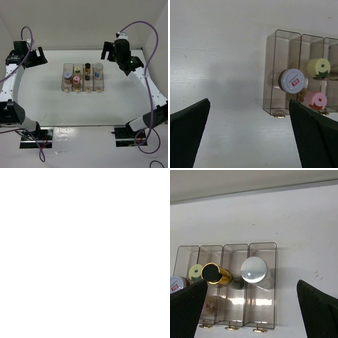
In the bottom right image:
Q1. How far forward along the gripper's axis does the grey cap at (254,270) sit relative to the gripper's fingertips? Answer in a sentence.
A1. Ignoring sideways offset, the grey cap at (254,270) is ahead of the fingertips along the approach axis by 0.115 m.

